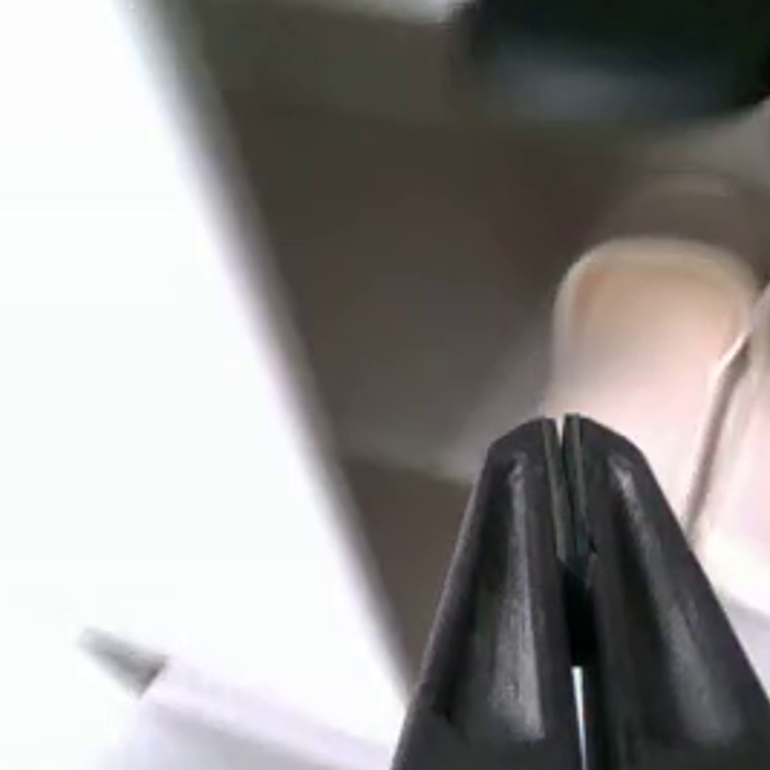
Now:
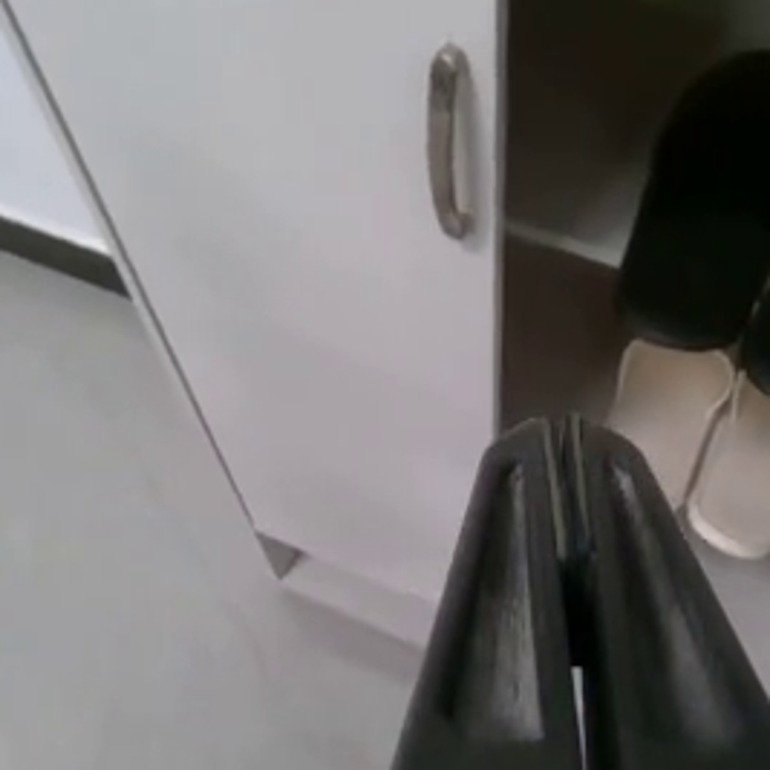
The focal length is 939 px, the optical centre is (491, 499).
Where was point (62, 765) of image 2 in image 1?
out of view
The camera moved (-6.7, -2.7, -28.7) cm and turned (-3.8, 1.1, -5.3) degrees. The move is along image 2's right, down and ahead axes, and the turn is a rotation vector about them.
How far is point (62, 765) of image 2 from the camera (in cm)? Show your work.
Match in image 1: out of view, so can't triangulate
Depth ≈ 102.1 cm
